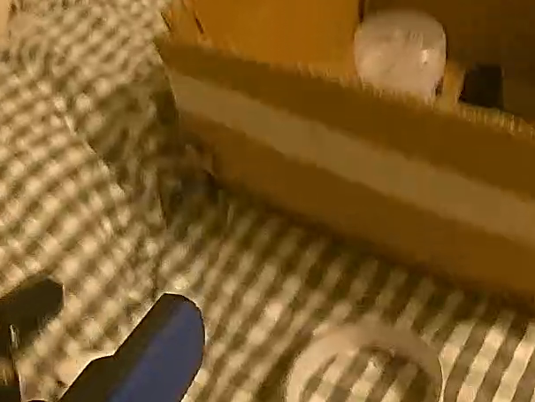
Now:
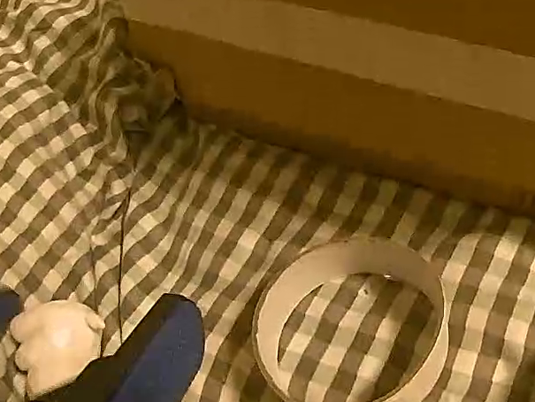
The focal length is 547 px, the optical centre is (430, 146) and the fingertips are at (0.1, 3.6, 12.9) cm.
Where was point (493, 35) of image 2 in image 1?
[501, 180]
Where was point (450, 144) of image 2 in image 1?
[453, 249]
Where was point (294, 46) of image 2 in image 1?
[329, 160]
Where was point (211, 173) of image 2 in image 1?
[240, 246]
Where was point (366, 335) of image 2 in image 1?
[374, 401]
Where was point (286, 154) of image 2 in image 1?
[308, 236]
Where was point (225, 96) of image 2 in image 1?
[257, 182]
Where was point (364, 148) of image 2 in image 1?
[378, 240]
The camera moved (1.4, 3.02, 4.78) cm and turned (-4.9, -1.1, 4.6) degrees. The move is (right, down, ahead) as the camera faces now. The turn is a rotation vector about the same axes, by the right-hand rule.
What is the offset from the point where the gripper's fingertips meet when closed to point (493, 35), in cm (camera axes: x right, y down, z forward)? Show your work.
Match in image 1: (501, 180)
Lens distortion: small
Corrected for the turn = (501, 180) rotated by (4.9, 1.1, -4.6) degrees = (512, 127)
Parallax in y = 127 − 35 = 92 px
Pixels from centre = 127 − 146 = -19 px
Depth = (focal length × move down − pixels from centre × move ahead) / parallax = (547 × 3.02 − (-19) × 4.78) / 92 = (1651.94 − (-90.82)) / 92 = 1742.76 / 92 = 18.9 cm
Right of the camera = (x − centre x) × depth / focal length = (493 − 430) × 18.9 / 547 = 2.2 cm
Down from the camera = (y − centre y) × depth / focal length = (35 − 146) × 18.9 / 547 = -3.8 cm
From the fingertips = (right, down, depth) − fingertips = (2.2, -3.8, 18.9) − (0.1, 3.6, 12.9) = (2.1, -7.4, 6.0) cm
Between the fingers? no
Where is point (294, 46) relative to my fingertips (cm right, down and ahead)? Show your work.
Match in image 1: (329, 160)
Lens distortion: small
Corrected for the turn = (329, 160) rotated by (4.9, 1.1, -4.6) degrees = (339, 121)
Parallax in y = 121 − 46 = 75 px
Pixels from centre = 121 − 146 = -25 px
Depth = (focal length × move down − pixels from centre × move ahead) / parallax = (547 × 3.02 − (-25) × 4.78) / 75 = (1651.94 − (-119.5)) / 75 = 1771.44 / 75 = 23.6 cm
Right of the camera ≈ -6.0 cm
Down from the camera ≈ -4.5 cm
From the fingertips = (right, down, depth) − fingertips = (-6.0, -4.5, 23.6) − (0.1, 3.6, 12.9) = (-6.1, -8.1, 10.7) cm
Between the fingers? no
